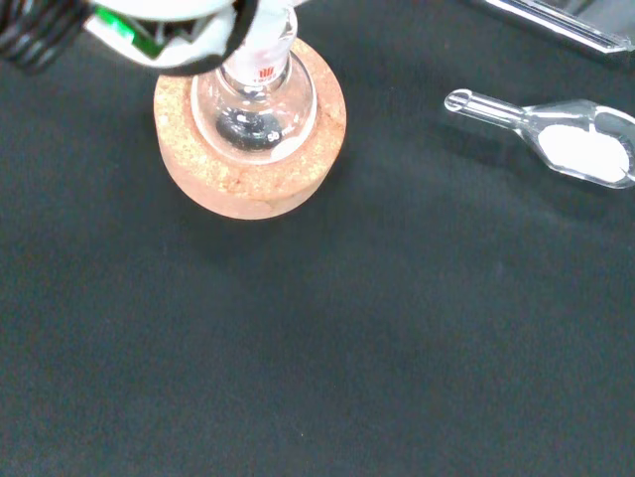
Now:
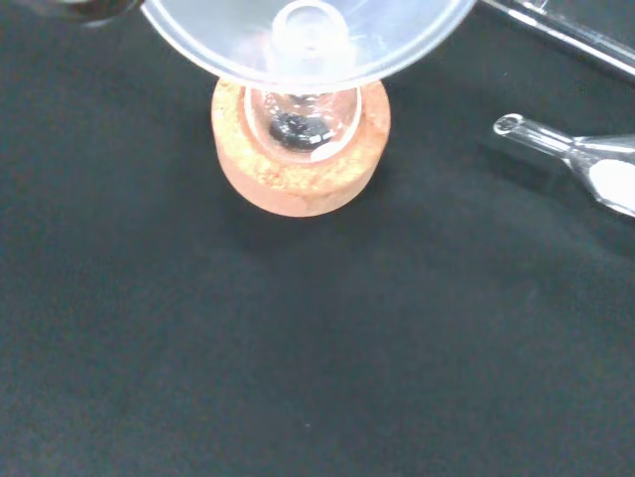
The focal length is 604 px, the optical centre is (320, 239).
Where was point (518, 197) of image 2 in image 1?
[474, 172]
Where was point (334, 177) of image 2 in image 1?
[299, 176]
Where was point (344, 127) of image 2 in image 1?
[302, 121]
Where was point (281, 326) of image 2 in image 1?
[258, 337]
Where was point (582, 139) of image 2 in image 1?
[531, 109]
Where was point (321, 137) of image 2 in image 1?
[280, 134]
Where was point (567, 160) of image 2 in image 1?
[518, 131]
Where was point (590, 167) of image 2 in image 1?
[538, 134]
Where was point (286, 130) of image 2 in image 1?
[239, 130]
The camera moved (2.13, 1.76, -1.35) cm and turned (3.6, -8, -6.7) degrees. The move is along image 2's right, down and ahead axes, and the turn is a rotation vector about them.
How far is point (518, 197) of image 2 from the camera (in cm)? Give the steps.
Match in image 1: (474, 172)
Lens distortion: small
Corrected for the turn = (474, 172) rotated by (-3.6, 8, 6.7) degrees = (572, 232)
Shift in x = 572 − 518 = 54 px
Pixels from centre = 572 − 320 = 252 px
Depth = (focal length × move right − pixels from centre × move ahead) ÷ shift = (604 × 2.13 − 252 × (-1.35)) ÷ 54 = (1286.52 − (-340.2)) ÷ 54 = 1626.72 ÷ 54 = 30.1 cm
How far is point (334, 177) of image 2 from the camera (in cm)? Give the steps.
Match in image 1: (299, 176)
Lens distortion: small
Corrected for the turn = (299, 176) rotated by (-3.6, 8, 6.7) degrees = (389, 217)
Shift in x = 389 − 334 = 55 px
Pixels from centre = 389 − 320 = 69 px
Depth = (focal length × move right − pixels from centre × move ahead) ÷ shift = (604 × 2.13 − 69 × (-1.35)) ÷ 55 = (1286.52 − (-93.15)) ÷ 55 = 1379.67 ÷ 55 = 25.1 cm
